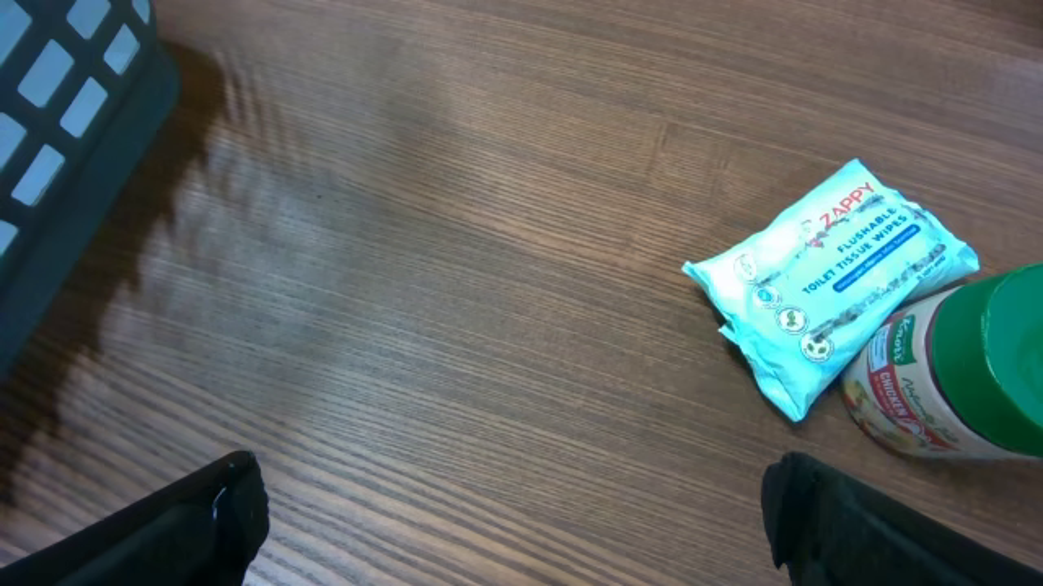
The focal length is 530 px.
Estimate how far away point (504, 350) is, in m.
0.261
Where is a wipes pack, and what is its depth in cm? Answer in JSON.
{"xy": [856, 251], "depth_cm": 24.2}
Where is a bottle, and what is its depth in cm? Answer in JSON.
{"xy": [942, 376], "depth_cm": 19.0}
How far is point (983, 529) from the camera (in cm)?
23.8
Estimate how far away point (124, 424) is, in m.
0.248
